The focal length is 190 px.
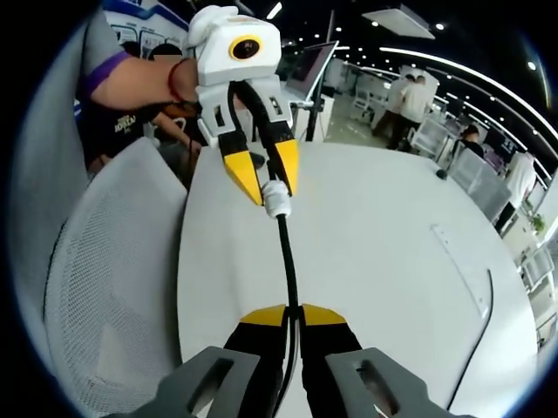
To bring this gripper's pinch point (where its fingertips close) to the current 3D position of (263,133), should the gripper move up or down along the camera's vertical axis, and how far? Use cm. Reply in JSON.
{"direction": "up", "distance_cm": 14.1}

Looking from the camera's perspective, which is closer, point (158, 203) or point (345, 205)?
point (158, 203)

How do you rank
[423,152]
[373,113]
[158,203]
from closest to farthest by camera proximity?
[158,203]
[423,152]
[373,113]

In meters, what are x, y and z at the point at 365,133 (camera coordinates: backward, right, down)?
(-3.311, 1.634, -1.712)

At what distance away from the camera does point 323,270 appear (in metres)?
0.280

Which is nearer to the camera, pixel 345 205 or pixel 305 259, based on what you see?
pixel 305 259

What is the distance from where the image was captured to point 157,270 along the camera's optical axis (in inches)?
8.98

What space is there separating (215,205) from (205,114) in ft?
0.785

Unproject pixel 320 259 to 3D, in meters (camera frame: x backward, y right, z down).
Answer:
(-0.292, 0.055, 0.071)

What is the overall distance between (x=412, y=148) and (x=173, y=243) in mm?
3182

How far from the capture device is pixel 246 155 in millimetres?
143

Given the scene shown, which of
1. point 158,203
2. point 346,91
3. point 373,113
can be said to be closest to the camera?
point 158,203

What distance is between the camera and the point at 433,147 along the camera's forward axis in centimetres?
205.4

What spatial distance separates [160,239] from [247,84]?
270 mm

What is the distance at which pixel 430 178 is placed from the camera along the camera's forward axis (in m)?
0.611

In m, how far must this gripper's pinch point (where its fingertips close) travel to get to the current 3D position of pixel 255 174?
0.102

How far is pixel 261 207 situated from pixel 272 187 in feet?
0.718

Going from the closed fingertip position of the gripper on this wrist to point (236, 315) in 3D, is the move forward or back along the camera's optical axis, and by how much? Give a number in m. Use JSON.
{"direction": "forward", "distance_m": 0.088}

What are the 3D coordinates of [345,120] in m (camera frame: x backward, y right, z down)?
(-3.739, 1.370, -2.228)

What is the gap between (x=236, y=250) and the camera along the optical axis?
11.32 inches

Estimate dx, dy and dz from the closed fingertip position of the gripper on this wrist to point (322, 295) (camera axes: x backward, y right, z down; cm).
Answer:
(-12.3, 4.7, 5.3)

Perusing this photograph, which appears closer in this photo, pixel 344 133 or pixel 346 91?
pixel 344 133

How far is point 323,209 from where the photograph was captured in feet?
1.245

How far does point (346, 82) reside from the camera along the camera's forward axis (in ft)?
13.807

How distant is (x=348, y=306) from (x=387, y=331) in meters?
0.079

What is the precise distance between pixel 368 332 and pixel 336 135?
3.188 meters

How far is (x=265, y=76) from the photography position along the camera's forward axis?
0.149m
